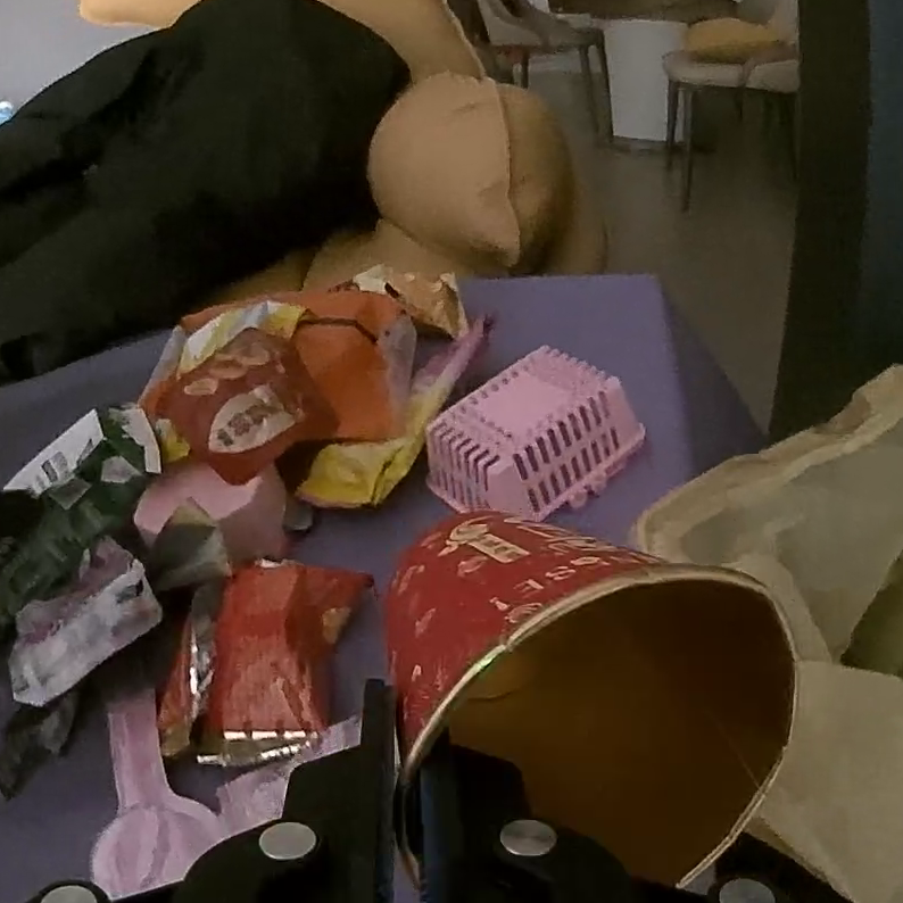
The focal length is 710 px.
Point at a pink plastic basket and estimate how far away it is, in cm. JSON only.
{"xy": [538, 435], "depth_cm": 25.7}
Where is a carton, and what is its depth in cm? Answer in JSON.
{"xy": [55, 537], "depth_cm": 24.5}
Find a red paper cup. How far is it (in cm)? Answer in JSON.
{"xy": [510, 605], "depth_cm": 9.7}
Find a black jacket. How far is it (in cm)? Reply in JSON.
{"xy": [168, 184], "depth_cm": 56.0}
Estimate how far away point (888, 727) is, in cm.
14.8
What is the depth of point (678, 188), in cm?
200.9
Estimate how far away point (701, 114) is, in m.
2.35
